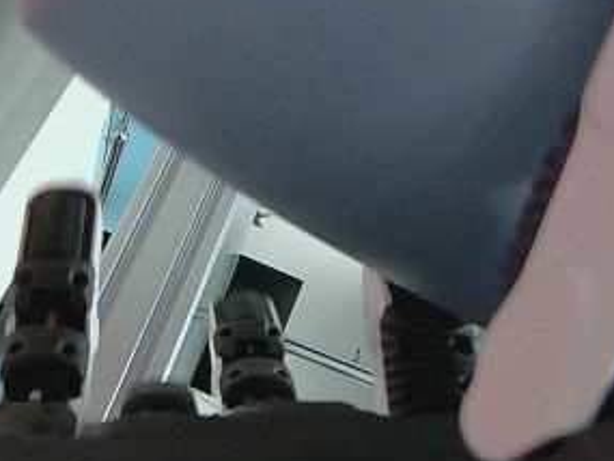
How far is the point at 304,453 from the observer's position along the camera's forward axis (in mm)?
91

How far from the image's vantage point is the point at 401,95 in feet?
0.371

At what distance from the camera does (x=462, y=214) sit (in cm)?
11.9

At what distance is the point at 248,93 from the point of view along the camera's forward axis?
0.116 metres

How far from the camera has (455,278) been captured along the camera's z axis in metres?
0.125

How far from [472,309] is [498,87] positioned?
3.0cm

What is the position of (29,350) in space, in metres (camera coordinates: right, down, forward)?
(-0.053, 0.023, 0.188)

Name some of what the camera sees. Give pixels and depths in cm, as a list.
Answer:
- cup (360, 42): 11.2 cm

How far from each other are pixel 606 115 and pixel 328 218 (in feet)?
0.155

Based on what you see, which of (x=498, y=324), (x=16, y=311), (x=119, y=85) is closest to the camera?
(x=498, y=324)

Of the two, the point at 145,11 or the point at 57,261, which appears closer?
the point at 145,11

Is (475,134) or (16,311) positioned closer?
(475,134)

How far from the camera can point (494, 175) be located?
0.116 m

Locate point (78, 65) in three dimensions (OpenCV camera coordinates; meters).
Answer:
(-0.028, -0.020, 0.120)

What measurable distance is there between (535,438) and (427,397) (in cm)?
7.7

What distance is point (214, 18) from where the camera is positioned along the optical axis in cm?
11.4

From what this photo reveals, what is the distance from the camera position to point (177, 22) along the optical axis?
11.5 centimetres

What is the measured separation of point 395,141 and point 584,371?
1.80 inches
